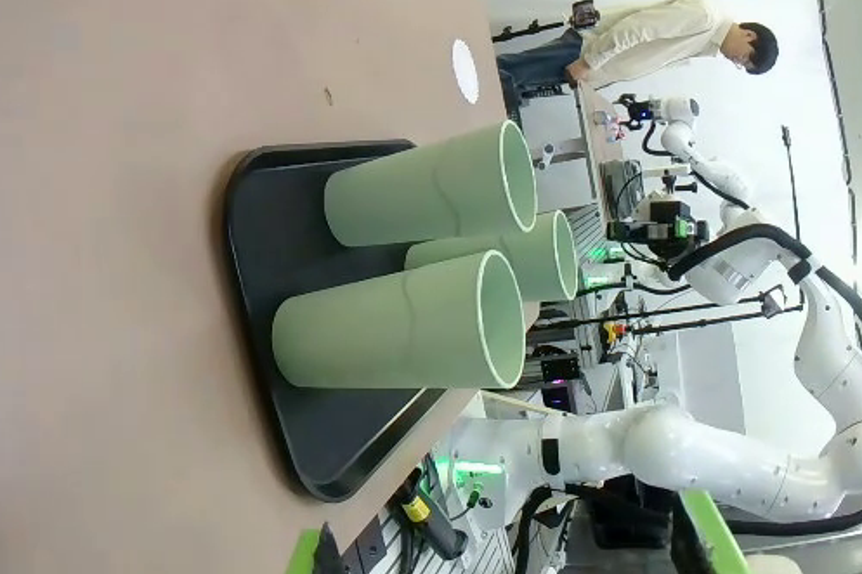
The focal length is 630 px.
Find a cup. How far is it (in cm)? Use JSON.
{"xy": [462, 186], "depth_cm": 42.5}
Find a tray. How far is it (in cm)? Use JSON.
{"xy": [335, 436], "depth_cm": 46.0}
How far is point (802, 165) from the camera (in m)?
3.275
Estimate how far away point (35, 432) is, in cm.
21.9
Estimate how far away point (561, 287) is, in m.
0.554
